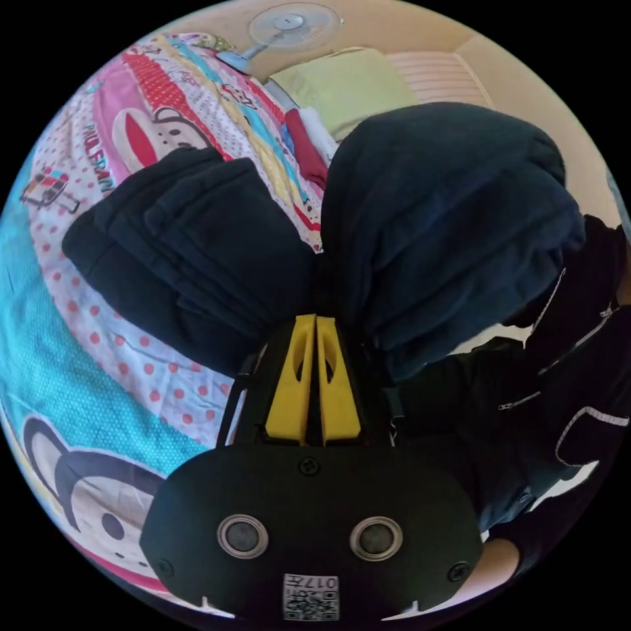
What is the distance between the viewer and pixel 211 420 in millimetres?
132

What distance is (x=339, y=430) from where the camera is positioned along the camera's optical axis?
0.205 ft

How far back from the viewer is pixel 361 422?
6.5 cm

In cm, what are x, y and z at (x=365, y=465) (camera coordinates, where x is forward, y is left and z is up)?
(4.6, -1.5, -4.4)

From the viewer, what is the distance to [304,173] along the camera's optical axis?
0.568 metres

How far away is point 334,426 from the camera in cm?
6.4

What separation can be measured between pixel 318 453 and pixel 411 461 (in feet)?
0.100

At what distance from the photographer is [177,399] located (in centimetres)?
11.7

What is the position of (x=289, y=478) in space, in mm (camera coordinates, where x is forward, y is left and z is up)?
(43, 8, -46)

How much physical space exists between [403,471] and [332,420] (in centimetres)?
3.2

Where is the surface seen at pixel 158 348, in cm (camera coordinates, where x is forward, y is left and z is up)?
(11.8, 13.0, -2.1)

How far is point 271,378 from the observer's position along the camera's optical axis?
0.080 metres

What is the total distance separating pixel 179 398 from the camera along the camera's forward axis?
0.118 m

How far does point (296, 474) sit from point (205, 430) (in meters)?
0.128

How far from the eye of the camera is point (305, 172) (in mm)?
567
